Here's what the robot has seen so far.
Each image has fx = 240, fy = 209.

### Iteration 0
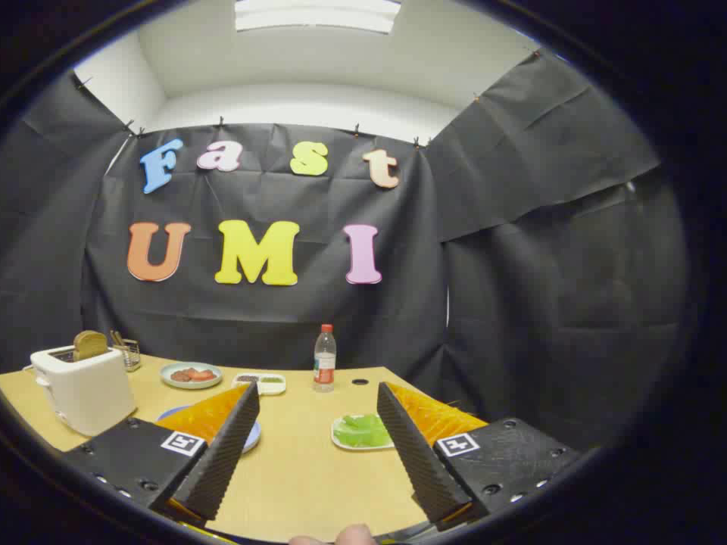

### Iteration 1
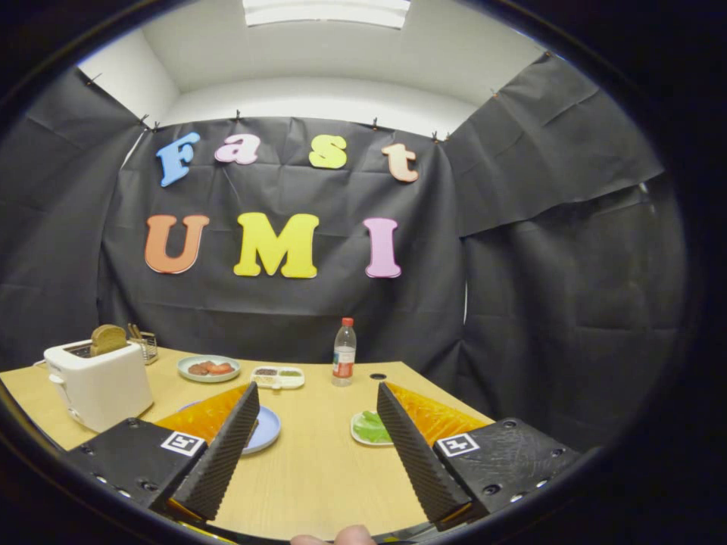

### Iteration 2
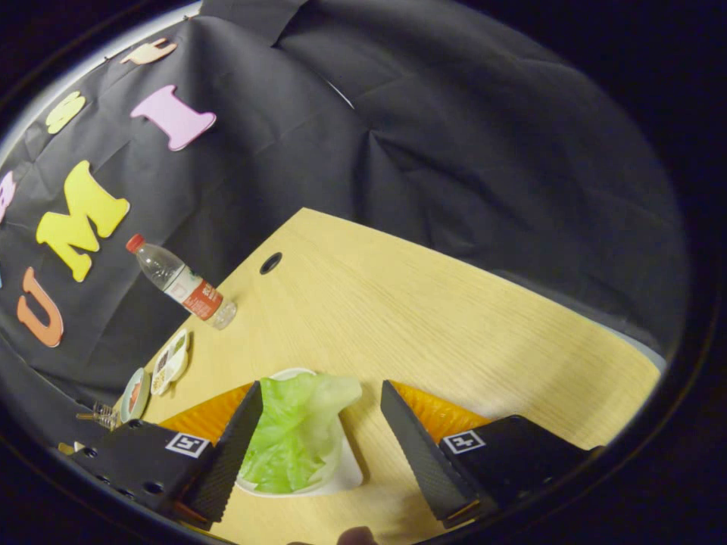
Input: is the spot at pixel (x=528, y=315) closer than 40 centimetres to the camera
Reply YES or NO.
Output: YES
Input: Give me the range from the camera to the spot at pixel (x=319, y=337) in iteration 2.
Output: 23.5 centimetres
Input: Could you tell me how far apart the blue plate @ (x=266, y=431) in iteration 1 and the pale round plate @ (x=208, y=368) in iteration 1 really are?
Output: 38.6 centimetres
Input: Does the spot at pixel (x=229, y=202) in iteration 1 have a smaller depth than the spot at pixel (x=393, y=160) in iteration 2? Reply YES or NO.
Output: NO
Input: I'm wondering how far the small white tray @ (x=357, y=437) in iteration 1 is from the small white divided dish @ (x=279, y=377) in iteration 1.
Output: 36.9 centimetres
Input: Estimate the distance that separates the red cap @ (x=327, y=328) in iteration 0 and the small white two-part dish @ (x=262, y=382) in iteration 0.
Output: 28.1 centimetres
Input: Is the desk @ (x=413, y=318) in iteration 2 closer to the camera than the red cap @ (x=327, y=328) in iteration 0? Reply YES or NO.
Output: YES
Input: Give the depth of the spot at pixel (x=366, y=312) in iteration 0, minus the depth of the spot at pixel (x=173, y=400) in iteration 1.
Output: 77.2 centimetres
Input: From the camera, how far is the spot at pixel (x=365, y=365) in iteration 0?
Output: 108.8 centimetres
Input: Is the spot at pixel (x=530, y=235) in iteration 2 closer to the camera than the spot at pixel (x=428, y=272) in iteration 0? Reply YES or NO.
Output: YES
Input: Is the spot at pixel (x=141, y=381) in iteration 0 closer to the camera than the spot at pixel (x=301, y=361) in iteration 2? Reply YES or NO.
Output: NO
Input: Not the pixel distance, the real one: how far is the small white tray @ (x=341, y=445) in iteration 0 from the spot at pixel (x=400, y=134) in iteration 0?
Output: 168.5 centimetres
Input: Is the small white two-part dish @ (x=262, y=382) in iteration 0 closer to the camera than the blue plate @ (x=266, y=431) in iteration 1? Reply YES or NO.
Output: NO
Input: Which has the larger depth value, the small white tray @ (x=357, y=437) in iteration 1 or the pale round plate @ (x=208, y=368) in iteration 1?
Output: The pale round plate
